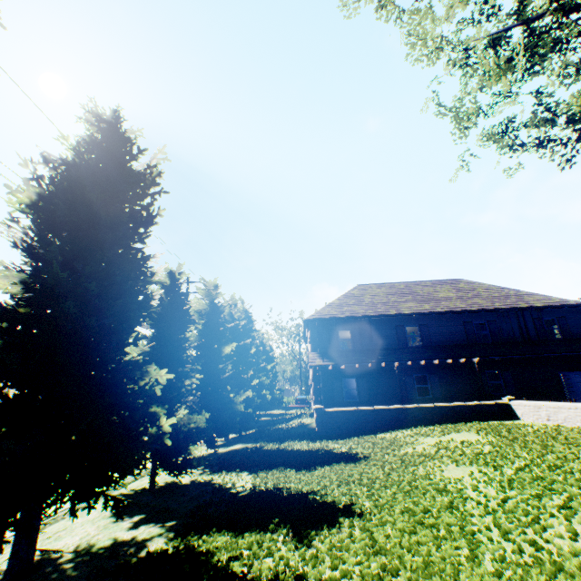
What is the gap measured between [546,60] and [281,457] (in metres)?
17.8

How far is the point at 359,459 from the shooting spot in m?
10.1

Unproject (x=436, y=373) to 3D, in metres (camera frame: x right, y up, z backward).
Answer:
(10.27, -5.86, -20.48)

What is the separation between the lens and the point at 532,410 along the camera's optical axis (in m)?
13.6

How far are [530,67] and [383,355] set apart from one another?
16.1 meters

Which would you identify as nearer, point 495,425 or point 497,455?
point 497,455

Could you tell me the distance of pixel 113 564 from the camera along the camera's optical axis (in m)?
6.06

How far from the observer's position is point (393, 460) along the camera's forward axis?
9.13m

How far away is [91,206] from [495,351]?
77.8ft

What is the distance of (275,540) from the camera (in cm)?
538

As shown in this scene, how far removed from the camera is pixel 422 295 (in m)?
24.8

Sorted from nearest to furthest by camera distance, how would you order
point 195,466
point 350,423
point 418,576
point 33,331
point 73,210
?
point 418,576 → point 33,331 → point 73,210 → point 195,466 → point 350,423

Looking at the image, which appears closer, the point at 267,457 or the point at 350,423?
the point at 267,457

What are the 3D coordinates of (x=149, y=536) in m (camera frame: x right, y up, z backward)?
(-3.49, -6.07, -7.18)

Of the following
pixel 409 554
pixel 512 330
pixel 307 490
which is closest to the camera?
pixel 409 554

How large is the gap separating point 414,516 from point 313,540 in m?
1.84

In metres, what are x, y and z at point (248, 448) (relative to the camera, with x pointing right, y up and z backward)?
(-2.37, -8.88, -16.28)

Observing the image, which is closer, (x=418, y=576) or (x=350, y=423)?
(x=418, y=576)

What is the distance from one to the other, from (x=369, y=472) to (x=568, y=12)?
17757mm

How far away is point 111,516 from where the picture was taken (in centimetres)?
861

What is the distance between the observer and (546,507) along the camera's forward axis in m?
4.77

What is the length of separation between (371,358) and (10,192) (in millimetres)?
19400

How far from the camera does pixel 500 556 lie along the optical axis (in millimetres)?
3709
